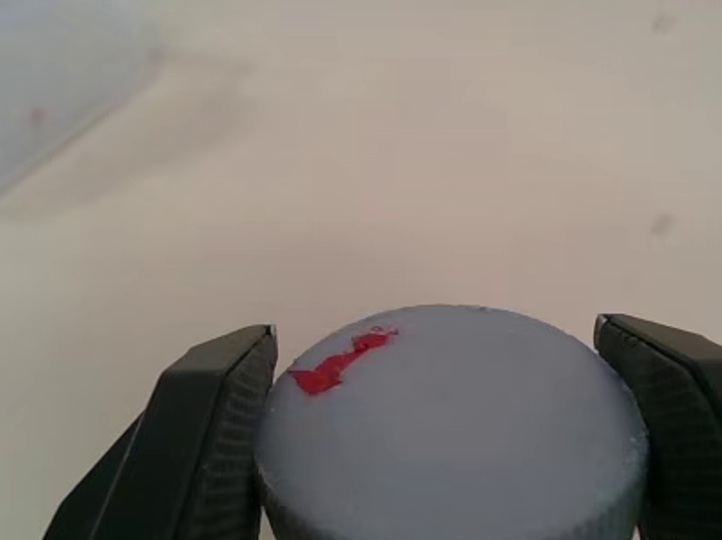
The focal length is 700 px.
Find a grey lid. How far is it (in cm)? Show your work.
Location: (446, 448)
Opposite edges: (257, 464), (644, 464)
Span in pixels = 644 - 257 = 387 px
True span: about 4.3 cm
Depth = focal length * true span / span in pixels = 700 * 4.3 / 387 = 7.8 cm
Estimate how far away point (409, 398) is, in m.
0.085
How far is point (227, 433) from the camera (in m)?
0.073
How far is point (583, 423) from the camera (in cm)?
8.0
